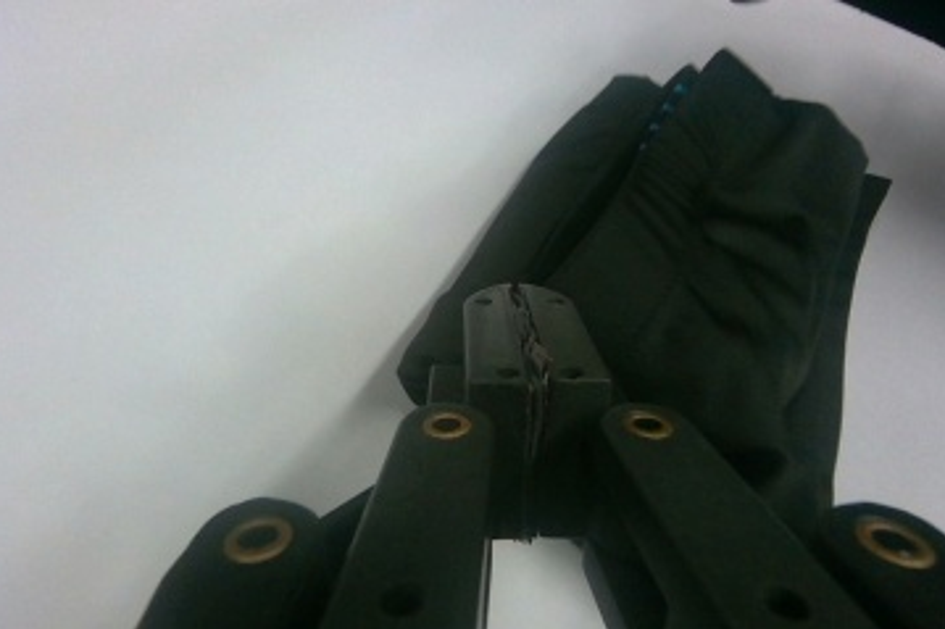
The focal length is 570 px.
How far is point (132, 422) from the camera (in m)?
0.165
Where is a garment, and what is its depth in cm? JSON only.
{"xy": [690, 206], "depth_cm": 20.7}
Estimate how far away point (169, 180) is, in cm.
21.1
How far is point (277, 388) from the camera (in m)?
0.177
